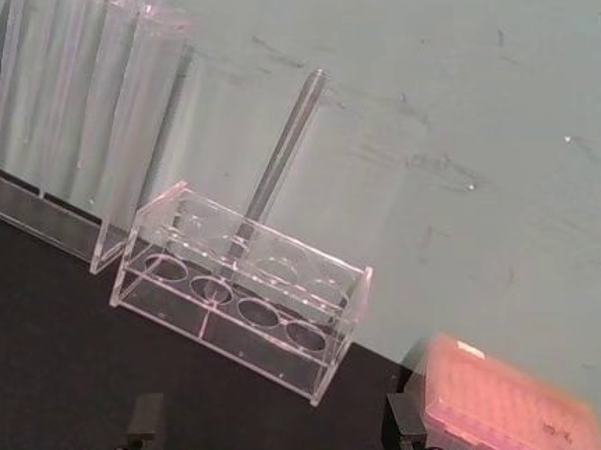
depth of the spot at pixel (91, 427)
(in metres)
0.274
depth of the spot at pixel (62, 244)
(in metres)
0.390
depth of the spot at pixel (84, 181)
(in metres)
0.440
